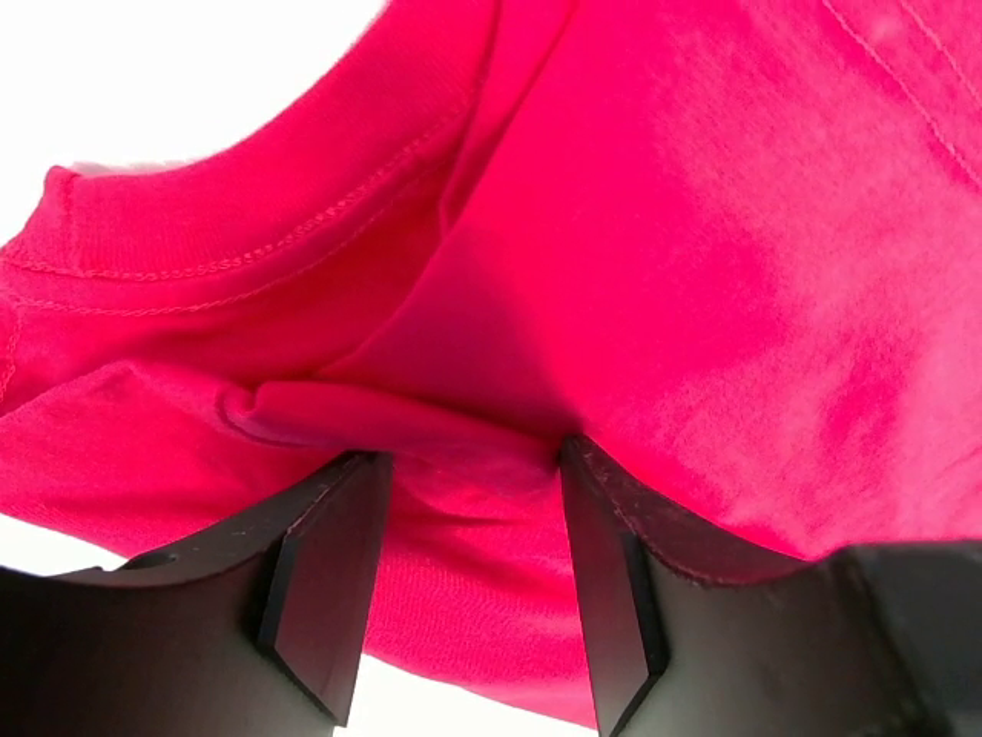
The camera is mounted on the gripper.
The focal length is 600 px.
Along the gripper's axis, how far is the red cloth near (x=691, y=231) ahead of the jaws? 2.6 cm from the fingertips.
Left or right of the gripper: the red cloth near (x=691, y=231)? The red cloth near (x=691, y=231)? right.
